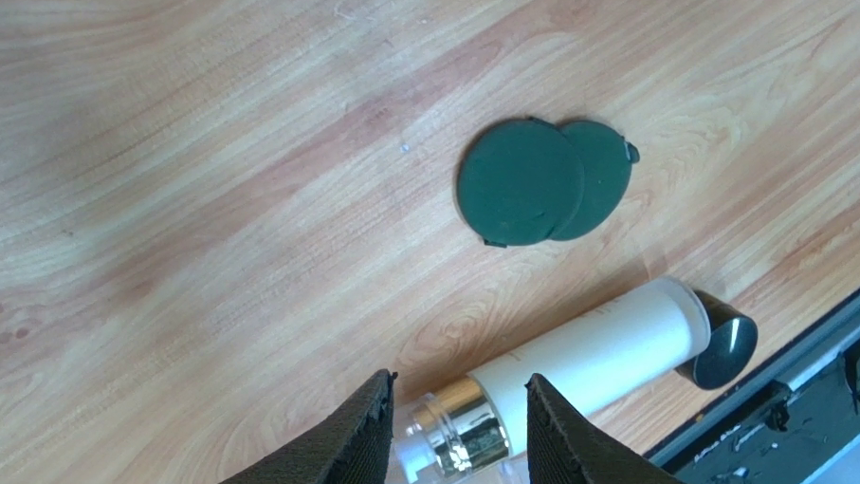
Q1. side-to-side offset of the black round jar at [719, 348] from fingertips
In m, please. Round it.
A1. right 0.13 m

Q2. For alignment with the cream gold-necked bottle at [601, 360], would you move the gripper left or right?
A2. right

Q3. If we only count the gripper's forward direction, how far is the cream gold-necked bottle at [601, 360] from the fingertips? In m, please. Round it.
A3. 0.08 m

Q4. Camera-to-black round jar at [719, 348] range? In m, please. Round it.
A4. 0.32 m

